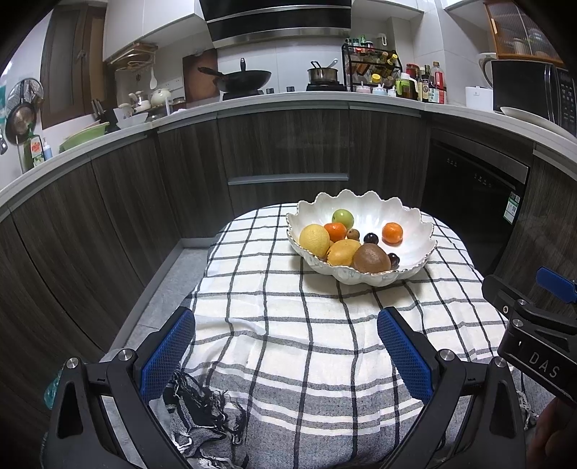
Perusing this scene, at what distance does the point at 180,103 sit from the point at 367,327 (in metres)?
1.638

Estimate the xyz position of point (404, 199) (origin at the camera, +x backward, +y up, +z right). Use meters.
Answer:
(-1.016, 0.239, 0.616)

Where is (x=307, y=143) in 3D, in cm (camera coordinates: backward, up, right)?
(-92.0, 45.6, 9.8)

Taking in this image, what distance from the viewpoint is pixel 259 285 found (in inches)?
14.51

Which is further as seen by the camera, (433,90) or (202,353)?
(433,90)

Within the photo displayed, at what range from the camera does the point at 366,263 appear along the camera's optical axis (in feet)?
1.085

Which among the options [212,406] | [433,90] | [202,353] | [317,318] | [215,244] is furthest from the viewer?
[433,90]

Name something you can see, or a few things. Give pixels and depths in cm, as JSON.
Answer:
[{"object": "white scalloped bowl", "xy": [407, 216], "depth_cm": 42.7}, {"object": "checked cloth", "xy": [288, 324], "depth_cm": 30.0}]

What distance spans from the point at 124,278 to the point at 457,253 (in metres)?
1.169

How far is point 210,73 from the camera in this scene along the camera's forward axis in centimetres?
77.1

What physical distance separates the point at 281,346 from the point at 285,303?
77 mm

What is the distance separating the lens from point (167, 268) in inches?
44.91

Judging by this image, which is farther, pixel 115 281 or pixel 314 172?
pixel 314 172

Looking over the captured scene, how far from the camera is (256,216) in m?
0.578

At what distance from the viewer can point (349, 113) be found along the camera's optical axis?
0.814m

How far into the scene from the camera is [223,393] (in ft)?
0.692

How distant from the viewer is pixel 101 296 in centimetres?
62.5

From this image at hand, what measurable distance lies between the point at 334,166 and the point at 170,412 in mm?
1035
